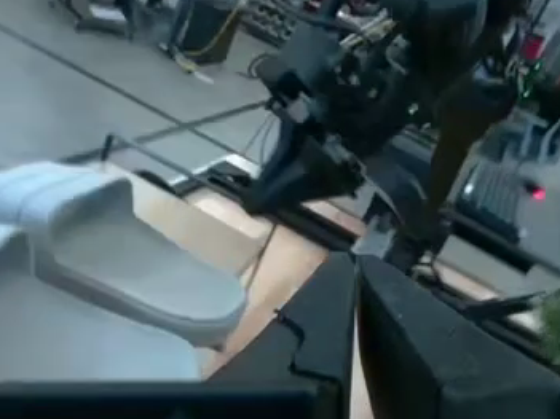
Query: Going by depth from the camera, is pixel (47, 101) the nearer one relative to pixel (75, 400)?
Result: No
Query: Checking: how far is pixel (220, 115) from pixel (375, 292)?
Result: 3.473 m
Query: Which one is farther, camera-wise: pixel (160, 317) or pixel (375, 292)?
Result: Pixel (160, 317)
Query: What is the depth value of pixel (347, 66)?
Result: 0.317 m
